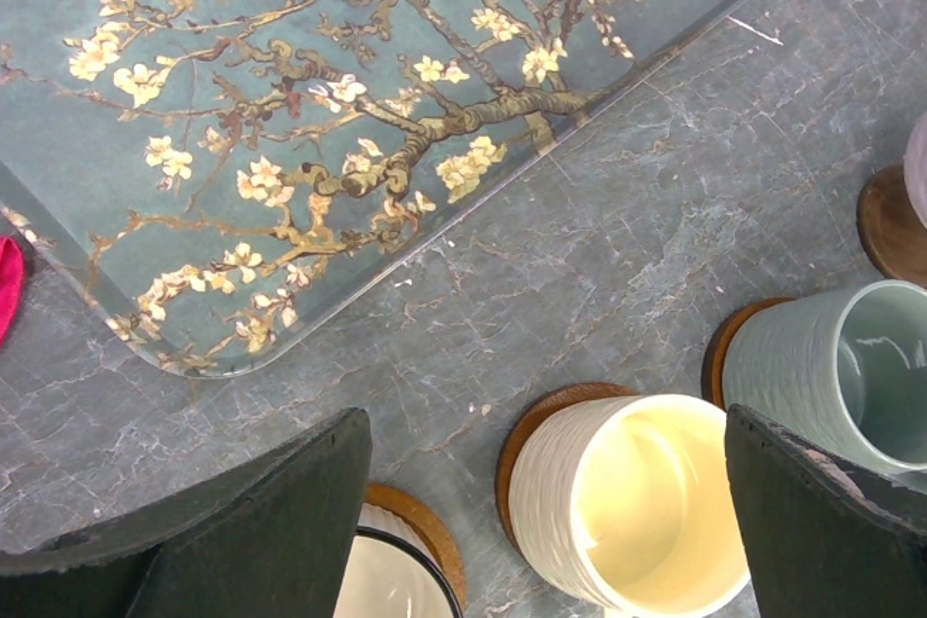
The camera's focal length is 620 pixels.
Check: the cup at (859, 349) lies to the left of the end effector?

no

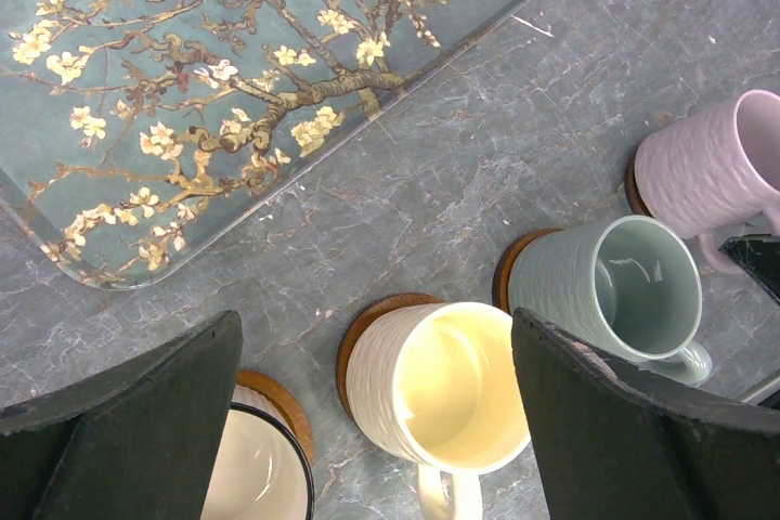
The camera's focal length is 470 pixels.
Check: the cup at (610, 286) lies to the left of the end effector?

no

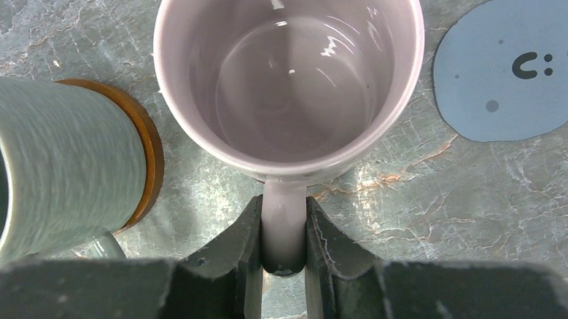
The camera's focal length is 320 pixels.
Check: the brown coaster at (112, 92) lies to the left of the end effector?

yes

